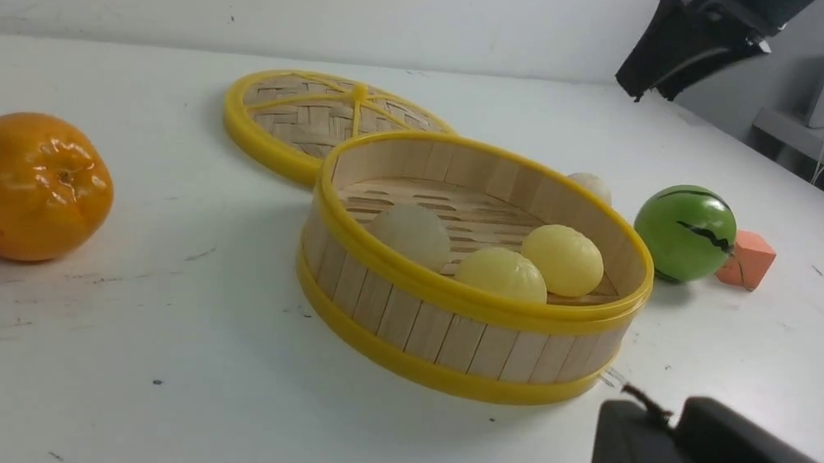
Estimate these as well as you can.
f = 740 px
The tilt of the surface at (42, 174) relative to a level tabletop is 43 degrees.
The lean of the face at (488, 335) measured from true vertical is 2 degrees.
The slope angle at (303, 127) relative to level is 12 degrees.
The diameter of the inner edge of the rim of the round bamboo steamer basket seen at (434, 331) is 21.6 cm.
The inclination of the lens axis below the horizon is 27 degrees.
